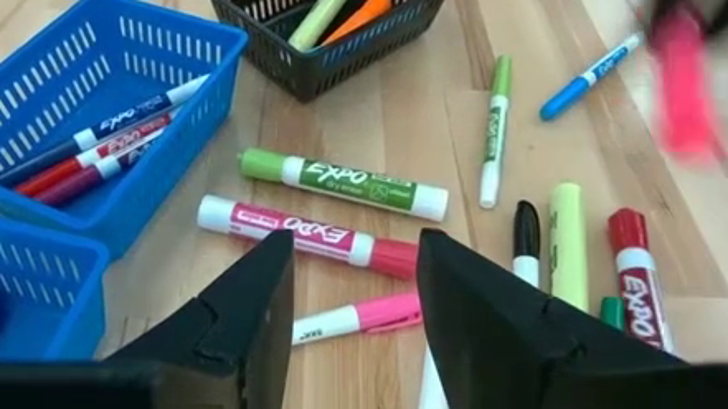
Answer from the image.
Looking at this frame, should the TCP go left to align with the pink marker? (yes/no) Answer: No.
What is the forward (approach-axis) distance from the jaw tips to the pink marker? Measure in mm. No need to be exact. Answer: 111mm.
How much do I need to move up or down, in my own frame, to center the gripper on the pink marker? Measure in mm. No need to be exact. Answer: 10mm up.
